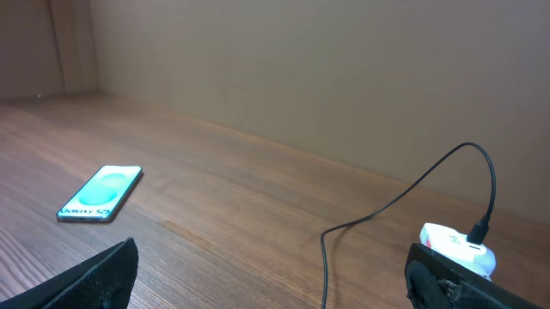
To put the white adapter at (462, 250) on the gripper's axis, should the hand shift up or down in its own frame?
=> Down.
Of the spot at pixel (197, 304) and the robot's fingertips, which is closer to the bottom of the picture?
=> The spot at pixel (197, 304).
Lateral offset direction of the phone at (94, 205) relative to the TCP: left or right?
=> Left.
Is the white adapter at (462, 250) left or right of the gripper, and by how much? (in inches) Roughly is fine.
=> Right by 7 in.
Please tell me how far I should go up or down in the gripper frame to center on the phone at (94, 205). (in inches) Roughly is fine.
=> Down by 6 in.
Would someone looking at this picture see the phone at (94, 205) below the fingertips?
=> No.
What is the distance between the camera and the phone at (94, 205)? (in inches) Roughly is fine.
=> About 15 in.
